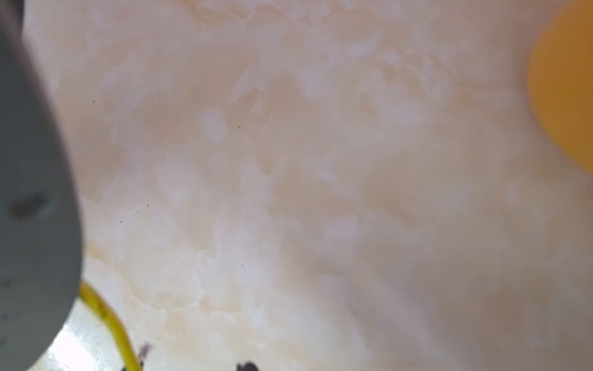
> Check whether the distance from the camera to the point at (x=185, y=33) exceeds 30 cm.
Nope
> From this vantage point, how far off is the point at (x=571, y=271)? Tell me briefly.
Maybe 19.9 cm.
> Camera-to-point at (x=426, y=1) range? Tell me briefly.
The camera is 21.0 cm from the point at (x=426, y=1).
